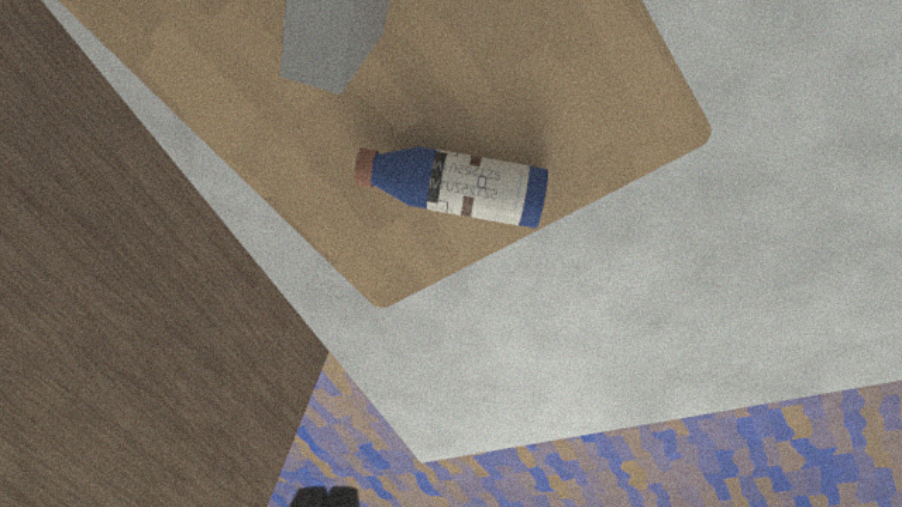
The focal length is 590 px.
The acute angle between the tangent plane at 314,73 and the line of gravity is 90°.
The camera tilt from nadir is 38°.
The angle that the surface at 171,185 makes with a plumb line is 0°.
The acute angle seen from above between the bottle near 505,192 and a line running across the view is 7°.
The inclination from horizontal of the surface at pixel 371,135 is 0°.
